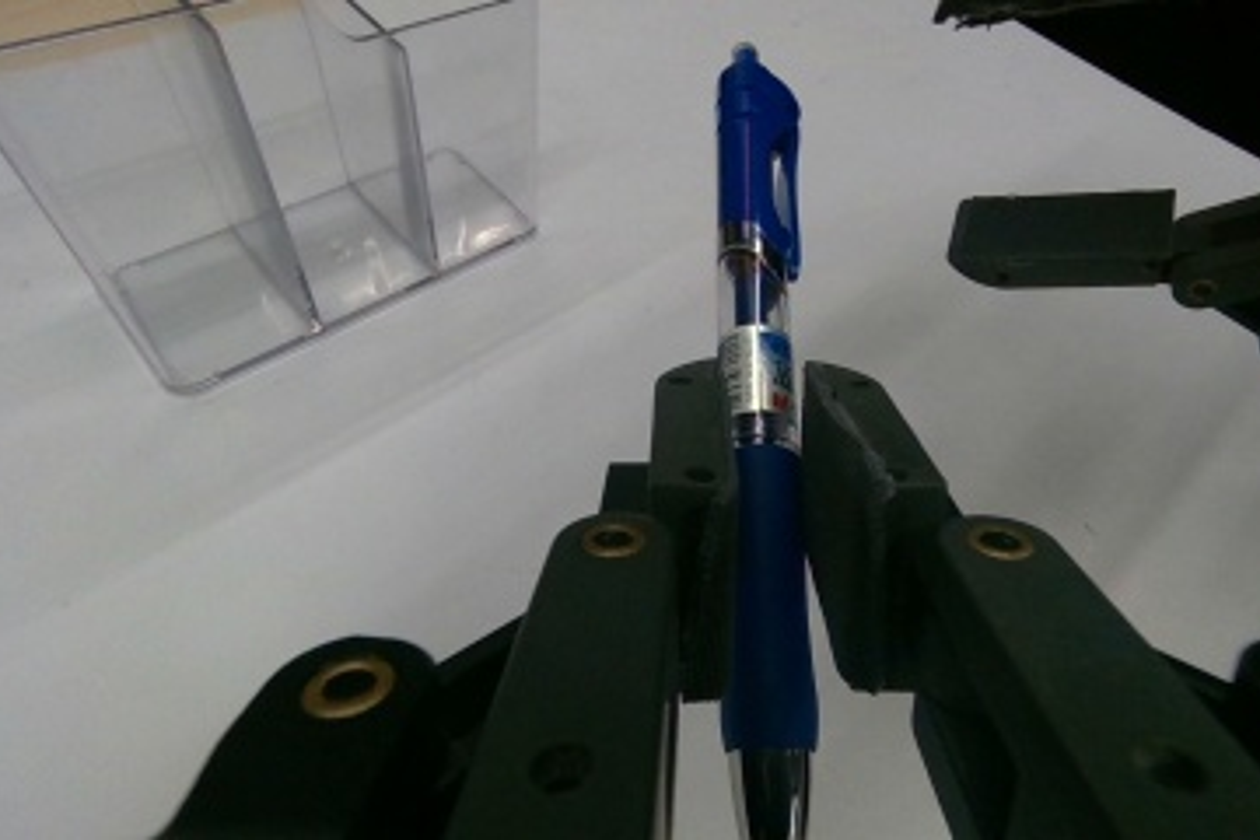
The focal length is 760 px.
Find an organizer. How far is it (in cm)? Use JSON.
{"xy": [271, 148], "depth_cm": 18.2}
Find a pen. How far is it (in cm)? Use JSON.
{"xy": [768, 708], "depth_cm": 8.5}
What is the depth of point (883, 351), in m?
0.269
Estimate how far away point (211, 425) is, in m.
0.210
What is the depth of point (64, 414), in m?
0.205
